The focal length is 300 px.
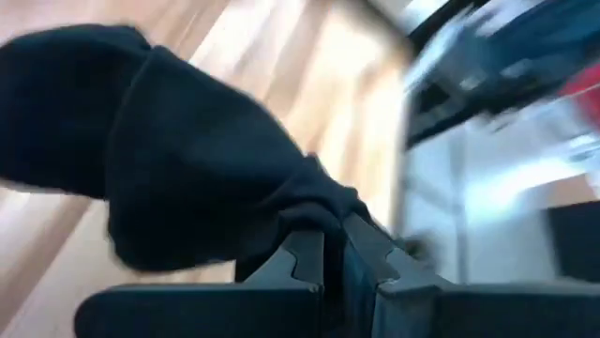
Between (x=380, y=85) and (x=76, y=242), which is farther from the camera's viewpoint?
(x=380, y=85)

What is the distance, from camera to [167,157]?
0.122 meters

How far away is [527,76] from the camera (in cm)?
64.6

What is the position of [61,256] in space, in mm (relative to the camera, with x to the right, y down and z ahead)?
(-165, 58, 206)

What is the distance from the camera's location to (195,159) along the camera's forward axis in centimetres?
12.2

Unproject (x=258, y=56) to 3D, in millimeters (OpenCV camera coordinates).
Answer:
(-52, -136, 357)

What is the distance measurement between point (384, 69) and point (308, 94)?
0.186m

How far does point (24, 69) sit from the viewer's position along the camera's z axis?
0.395ft

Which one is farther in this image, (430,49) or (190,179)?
(430,49)

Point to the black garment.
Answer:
(322, 203)

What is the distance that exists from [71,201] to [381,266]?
23.9 centimetres

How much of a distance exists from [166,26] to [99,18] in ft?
0.187

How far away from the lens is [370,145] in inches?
16.45

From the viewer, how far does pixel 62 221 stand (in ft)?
0.695

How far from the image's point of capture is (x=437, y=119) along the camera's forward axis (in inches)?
29.20

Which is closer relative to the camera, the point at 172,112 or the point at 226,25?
the point at 172,112

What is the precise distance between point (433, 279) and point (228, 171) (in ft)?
0.276

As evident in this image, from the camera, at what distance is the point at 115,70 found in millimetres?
126
